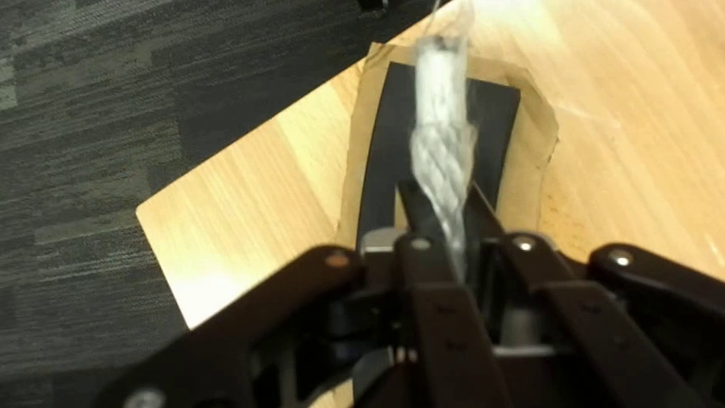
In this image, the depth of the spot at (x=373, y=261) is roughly 12.8 cm.
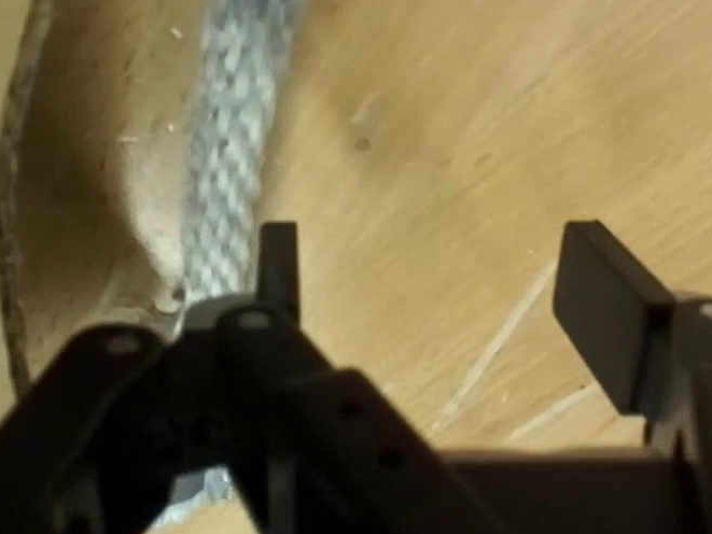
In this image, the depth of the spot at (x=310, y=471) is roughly 9.3 cm.
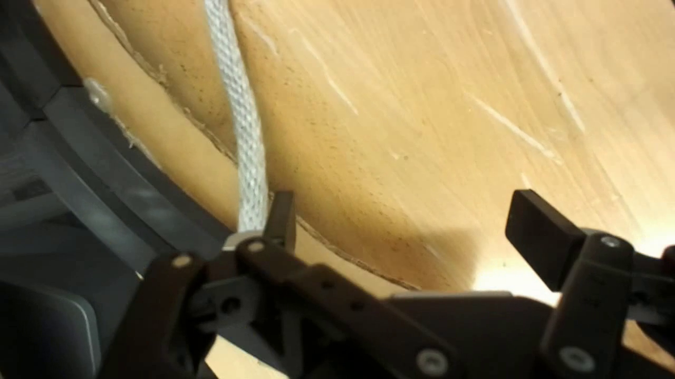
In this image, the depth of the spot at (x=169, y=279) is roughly 9.6 cm.
